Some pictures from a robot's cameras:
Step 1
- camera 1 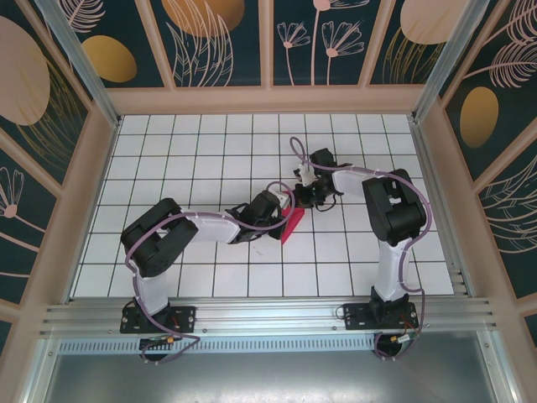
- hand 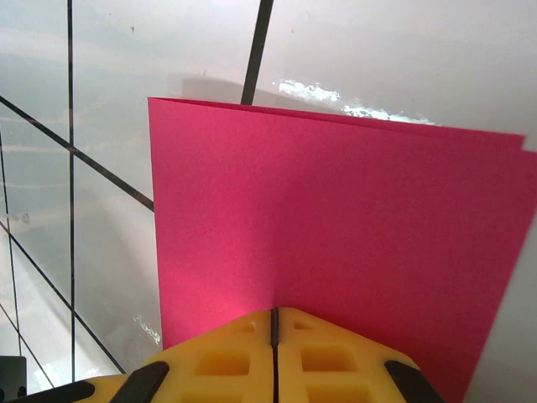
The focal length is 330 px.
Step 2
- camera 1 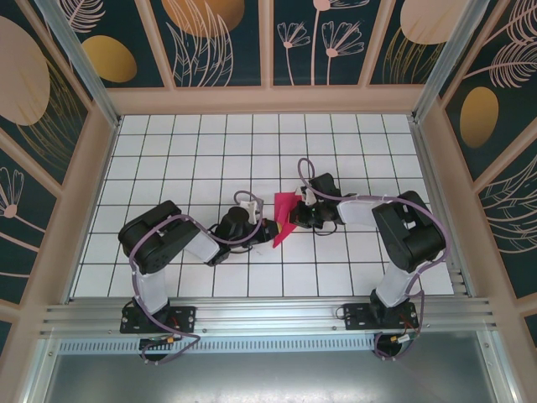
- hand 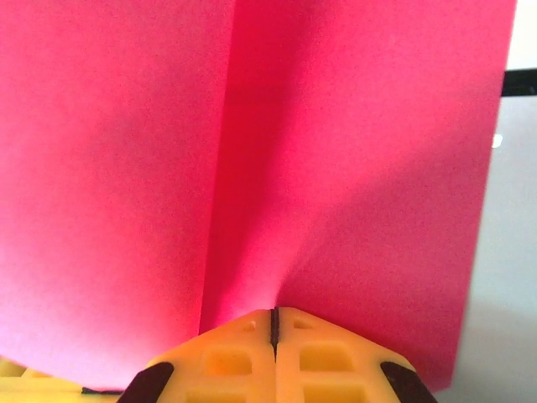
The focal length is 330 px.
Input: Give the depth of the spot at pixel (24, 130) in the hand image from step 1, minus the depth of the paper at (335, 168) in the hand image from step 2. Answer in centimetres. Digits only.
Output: 11.1
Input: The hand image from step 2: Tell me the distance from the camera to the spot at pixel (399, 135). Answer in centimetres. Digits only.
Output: 6.9
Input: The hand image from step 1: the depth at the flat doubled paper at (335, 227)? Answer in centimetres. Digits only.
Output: 7.5
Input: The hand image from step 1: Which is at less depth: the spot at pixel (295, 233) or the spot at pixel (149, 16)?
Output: spot at pixel (295, 233)
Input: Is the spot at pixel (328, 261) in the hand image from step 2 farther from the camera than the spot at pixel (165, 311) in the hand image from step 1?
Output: no
